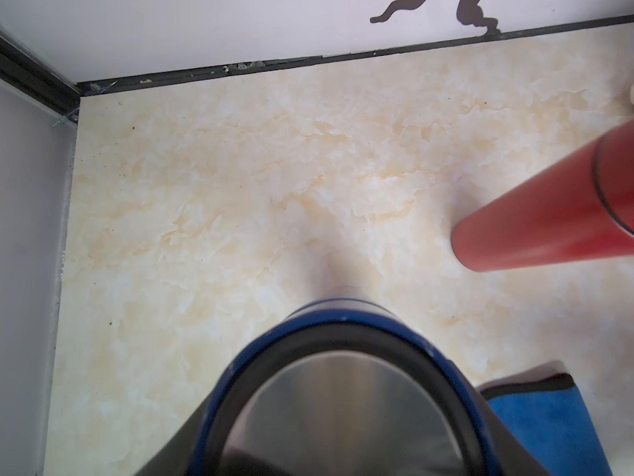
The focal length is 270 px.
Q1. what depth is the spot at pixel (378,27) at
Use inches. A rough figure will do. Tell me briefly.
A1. Maybe 14 in.

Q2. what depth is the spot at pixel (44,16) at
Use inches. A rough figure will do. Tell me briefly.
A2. Maybe 13 in.

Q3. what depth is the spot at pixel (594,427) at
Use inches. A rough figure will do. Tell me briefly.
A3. Maybe 10 in.

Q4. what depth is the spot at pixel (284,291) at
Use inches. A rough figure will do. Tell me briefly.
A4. Maybe 12 in.

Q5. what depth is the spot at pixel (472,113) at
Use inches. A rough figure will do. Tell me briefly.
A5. Maybe 13 in.

